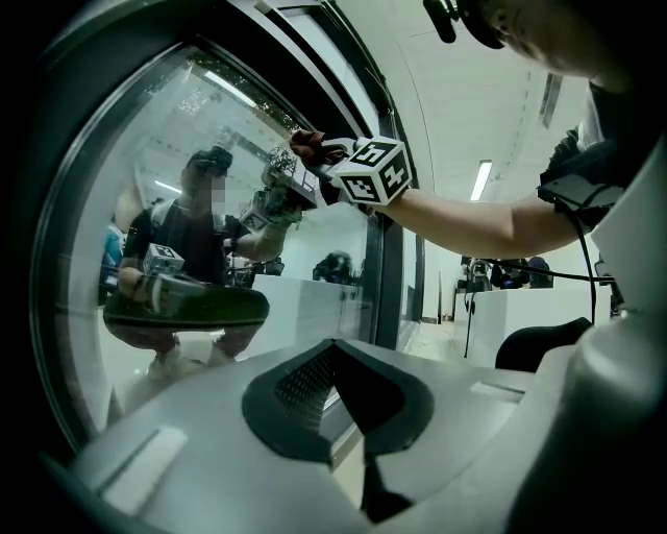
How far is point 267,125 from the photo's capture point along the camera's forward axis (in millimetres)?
302

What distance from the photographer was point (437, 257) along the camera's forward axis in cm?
264.8

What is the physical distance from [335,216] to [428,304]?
2.779 meters

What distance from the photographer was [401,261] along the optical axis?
2.333ft

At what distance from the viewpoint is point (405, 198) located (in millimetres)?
250

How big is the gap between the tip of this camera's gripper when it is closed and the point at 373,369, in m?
0.044

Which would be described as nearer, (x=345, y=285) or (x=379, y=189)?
(x=379, y=189)

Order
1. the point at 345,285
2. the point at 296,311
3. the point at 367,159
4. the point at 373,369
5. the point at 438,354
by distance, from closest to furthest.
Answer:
the point at 373,369 → the point at 367,159 → the point at 296,311 → the point at 345,285 → the point at 438,354

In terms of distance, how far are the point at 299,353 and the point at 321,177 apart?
279mm

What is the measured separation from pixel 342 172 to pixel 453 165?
122.87 inches

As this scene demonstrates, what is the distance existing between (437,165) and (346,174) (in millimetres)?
3051

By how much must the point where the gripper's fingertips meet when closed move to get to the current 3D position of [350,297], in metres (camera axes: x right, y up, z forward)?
(0.052, -0.077, 0.484)

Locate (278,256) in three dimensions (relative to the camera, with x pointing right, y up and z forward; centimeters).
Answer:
(-13.3, 1.8, 36.1)

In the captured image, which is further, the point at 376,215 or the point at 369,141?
the point at 376,215

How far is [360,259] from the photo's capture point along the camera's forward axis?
649 millimetres

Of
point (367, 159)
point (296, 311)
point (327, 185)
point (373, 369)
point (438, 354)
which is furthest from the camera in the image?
point (438, 354)

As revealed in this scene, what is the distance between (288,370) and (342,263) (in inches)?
19.46

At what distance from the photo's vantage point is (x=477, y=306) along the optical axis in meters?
0.809

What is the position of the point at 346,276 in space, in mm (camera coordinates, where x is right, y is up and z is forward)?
(42, -48, 575)

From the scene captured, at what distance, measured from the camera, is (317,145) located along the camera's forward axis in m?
0.231

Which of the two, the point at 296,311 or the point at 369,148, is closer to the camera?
the point at 369,148

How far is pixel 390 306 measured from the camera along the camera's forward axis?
2.262 ft

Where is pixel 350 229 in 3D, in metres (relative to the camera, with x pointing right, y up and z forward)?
(0.060, 0.130, 0.595)

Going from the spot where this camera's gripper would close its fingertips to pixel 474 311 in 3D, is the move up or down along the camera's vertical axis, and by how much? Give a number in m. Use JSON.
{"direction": "down", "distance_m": 0.271}

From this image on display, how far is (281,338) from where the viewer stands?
0.355 meters

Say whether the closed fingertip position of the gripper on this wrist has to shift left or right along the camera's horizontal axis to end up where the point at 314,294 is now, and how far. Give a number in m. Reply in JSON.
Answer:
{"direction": "left", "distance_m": 0.068}

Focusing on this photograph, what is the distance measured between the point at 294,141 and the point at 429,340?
207.6 cm
